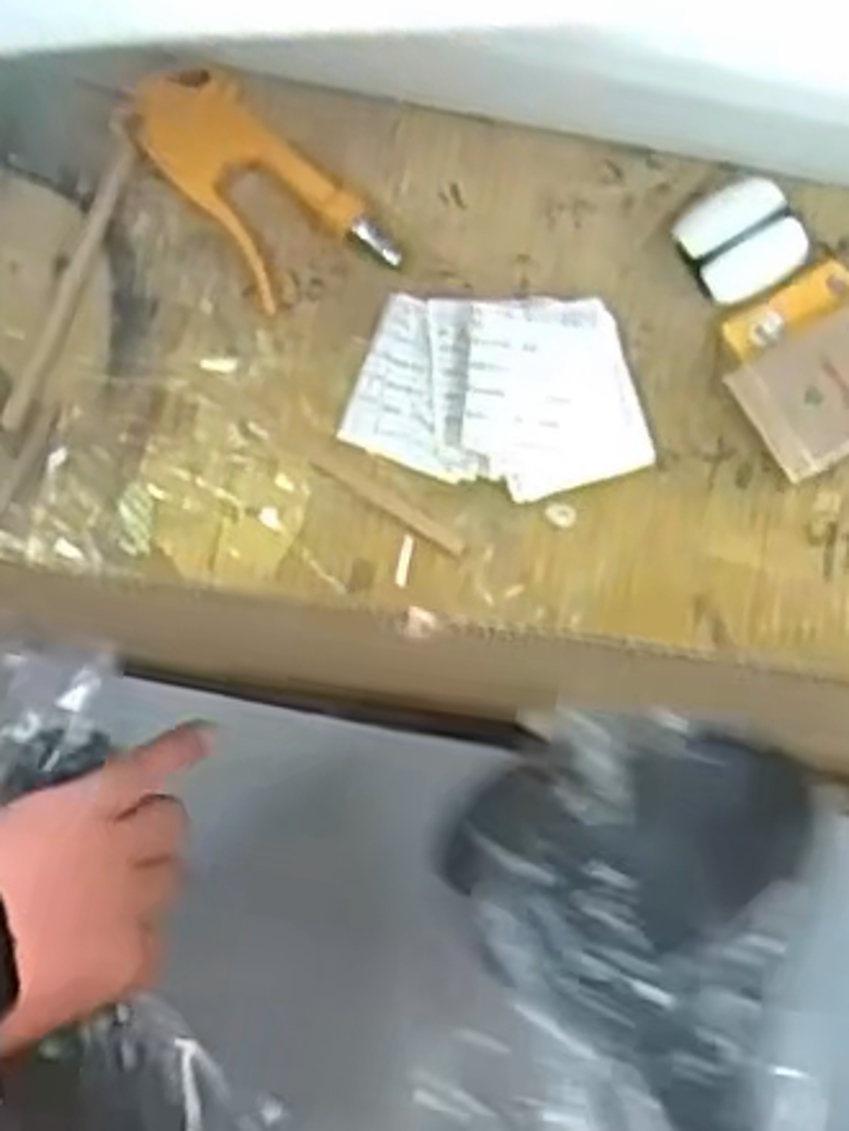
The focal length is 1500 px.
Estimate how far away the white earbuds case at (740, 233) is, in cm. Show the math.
Endpoints: (690, 272), (793, 210)
Physical size ≈ 5.5 cm
Size in pixels = √((793 − 690)² + (272 − 210)²) = 120 px
Distance = focal length × physical size / size in pixels = 1500 × 5.5 / 120 = 68.8 cm
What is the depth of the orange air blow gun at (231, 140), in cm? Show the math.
Endpoints: (131, 91), (402, 266)
Physical size ≈ 14.6 cm
Size in pixels = √((402 − 131)² + (266 − 91)²) = 323 px
Distance = focal length × physical size / size in pixels = 1500 × 14.6 / 323 = 67.8 cm
